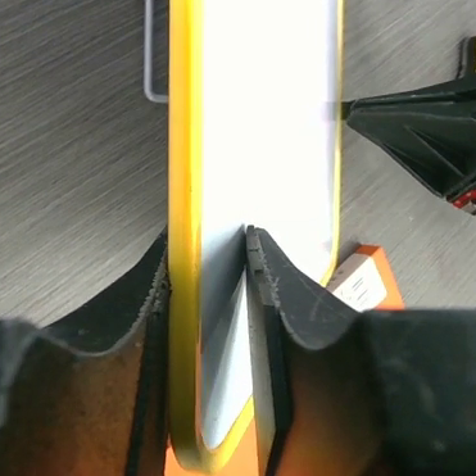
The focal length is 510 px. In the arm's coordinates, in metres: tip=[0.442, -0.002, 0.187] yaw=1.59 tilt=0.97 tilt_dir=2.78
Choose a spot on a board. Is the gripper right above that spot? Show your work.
Board: at (261, 53)
Where the gripper would land: (80, 202)
Error right in the picture ≈ 0.018 m
Error up in the picture ≈ 0.057 m
Picture right, in the arm's axes = (cos(yaw), sin(yaw)) = (cos(1.59), sin(1.59)) = (-0.019, 1.000)
Picture up, in the arm's axes = (-sin(yaw), cos(yaw)) = (-1.000, -0.019)
Move = error right * picture right + error up * picture up = 0.018 * (-0.019, 1.000) + 0.057 * (-1.000, -0.019) = (-0.057, 0.017) m
New position = tip + move = (0.442, -0.002) + (-0.057, 0.017) = (0.385, 0.015) m
Length of the move = sqrt((-0.057)^2 + 0.017^2) = 0.059 m
Lined up (within 0.02 m)? 0.059 >= 0.02, so no
